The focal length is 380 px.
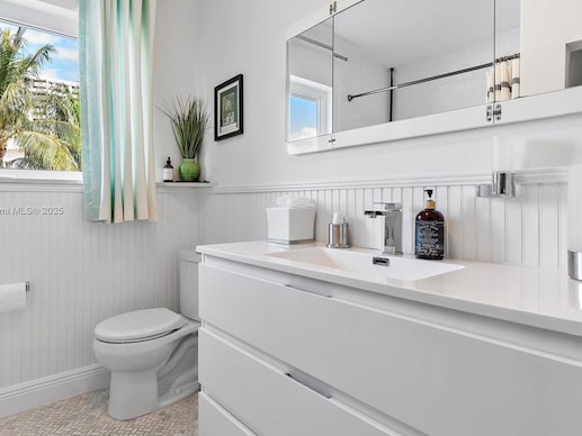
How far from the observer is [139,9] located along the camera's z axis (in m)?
2.04

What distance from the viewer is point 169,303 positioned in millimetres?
2340

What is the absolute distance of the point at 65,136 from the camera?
81.2 inches

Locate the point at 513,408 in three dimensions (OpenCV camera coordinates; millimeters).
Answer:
(349, 299, 606)

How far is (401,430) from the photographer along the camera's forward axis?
785mm

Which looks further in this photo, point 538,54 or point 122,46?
point 122,46

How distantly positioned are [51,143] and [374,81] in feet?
5.70

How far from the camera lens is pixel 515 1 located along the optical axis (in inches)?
40.9

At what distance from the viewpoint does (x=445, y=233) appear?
1189 mm

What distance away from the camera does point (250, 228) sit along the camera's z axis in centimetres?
203

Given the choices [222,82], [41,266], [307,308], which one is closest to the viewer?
[307,308]

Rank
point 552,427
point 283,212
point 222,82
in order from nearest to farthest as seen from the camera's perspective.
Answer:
point 552,427 < point 283,212 < point 222,82

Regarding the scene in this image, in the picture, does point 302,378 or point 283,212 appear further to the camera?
point 283,212

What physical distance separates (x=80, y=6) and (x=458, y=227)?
2117mm

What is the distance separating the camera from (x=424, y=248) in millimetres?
1170

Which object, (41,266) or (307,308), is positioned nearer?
(307,308)

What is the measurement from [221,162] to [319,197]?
2.82ft

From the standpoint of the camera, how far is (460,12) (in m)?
1.16

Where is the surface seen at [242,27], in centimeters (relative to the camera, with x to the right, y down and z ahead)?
(-27, -107, 209)

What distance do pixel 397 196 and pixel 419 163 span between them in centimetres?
13

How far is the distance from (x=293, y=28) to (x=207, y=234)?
1.30m

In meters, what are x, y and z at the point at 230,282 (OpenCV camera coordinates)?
(-0.21, 0.22, 1.27)

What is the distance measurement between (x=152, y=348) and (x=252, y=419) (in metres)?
0.76
